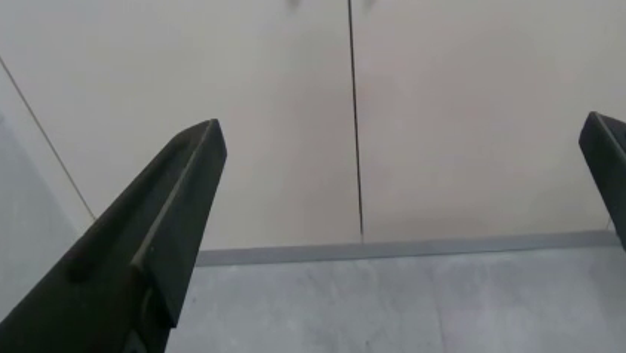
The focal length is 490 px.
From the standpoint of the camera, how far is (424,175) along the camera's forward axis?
70.7 cm

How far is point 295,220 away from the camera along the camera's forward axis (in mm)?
782

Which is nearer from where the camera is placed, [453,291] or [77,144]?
[77,144]

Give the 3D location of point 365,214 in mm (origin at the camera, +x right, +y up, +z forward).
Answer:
(87, -61, 774)

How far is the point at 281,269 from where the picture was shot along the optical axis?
92.9 cm

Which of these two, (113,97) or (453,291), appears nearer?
(113,97)

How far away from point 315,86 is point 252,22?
0.109 metres

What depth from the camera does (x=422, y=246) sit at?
89.7 cm

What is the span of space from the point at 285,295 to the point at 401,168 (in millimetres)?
353

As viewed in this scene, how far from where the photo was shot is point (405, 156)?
2.223ft

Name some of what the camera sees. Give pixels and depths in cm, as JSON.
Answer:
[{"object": "double cabinet doors", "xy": [347, 58], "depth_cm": 56.5}]

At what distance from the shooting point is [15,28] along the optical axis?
1.803 ft

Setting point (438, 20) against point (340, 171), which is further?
point (340, 171)

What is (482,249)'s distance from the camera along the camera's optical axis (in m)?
0.895

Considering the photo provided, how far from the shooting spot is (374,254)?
0.915 m

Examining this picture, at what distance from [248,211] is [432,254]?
1.217 feet

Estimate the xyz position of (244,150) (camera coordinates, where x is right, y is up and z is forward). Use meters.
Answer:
(-0.093, 0.036, 0.674)

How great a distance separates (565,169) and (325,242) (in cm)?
40.6
